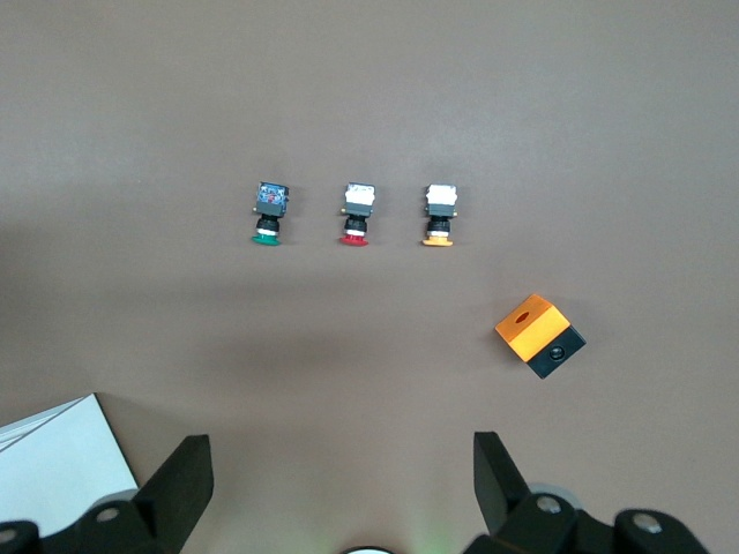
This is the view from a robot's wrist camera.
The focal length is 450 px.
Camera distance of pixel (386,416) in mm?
644mm
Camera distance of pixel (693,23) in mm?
540mm
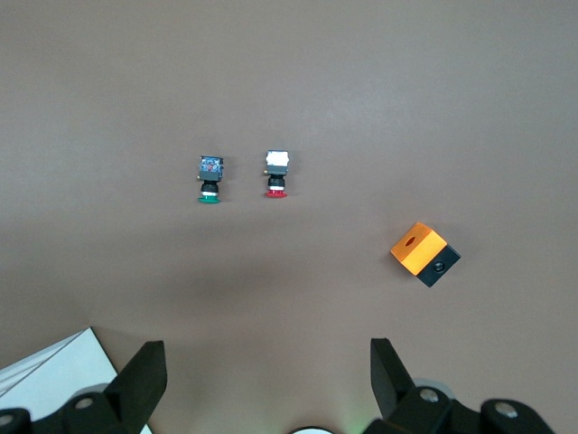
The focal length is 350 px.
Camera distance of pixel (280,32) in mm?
567mm
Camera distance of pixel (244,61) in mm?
578mm
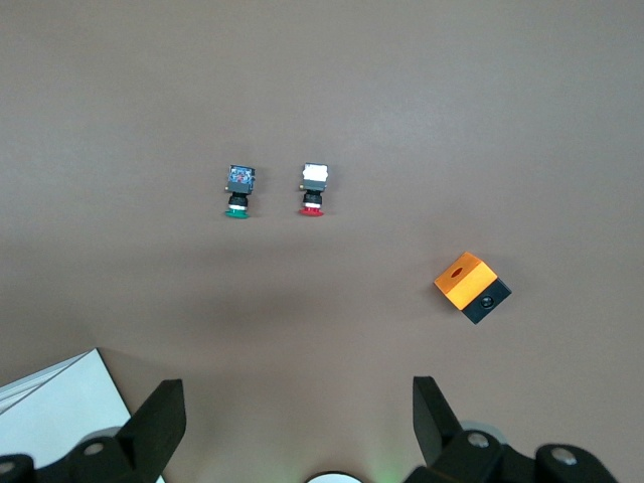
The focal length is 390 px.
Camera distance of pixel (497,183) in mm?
599mm
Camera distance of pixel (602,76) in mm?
564mm
